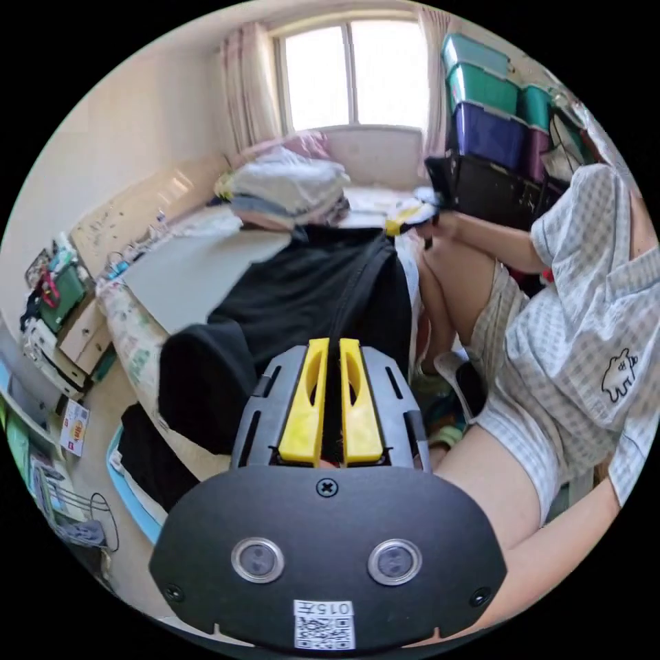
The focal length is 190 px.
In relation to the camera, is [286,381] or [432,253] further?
[432,253]

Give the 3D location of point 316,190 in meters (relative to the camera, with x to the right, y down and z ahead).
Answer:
(-0.060, -0.526, 0.582)

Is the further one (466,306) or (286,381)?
(466,306)

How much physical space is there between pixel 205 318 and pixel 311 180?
1.949ft

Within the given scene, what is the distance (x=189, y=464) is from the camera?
0.21 meters

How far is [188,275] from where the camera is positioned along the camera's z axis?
506 millimetres

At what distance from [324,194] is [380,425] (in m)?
0.78

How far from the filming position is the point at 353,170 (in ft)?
4.45

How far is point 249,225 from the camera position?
694mm

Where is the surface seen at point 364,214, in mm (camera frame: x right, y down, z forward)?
(140, -539, 748)

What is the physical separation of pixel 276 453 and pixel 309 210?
0.73 metres

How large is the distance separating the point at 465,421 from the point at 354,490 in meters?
0.51

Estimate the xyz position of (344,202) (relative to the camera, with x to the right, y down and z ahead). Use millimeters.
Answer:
(47, -576, 716)

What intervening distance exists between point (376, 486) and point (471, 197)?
1277 mm

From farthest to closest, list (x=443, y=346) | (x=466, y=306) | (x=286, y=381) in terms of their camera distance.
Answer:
(x=443, y=346)
(x=466, y=306)
(x=286, y=381)

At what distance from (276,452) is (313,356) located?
55mm

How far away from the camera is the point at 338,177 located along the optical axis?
607mm

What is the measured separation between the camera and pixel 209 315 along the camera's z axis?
34.5 centimetres

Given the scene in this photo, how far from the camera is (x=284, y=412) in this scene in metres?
0.07

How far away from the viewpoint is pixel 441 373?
0.49 meters

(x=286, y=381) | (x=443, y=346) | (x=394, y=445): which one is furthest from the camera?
(x=443, y=346)

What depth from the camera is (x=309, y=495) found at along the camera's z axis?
1.67 inches
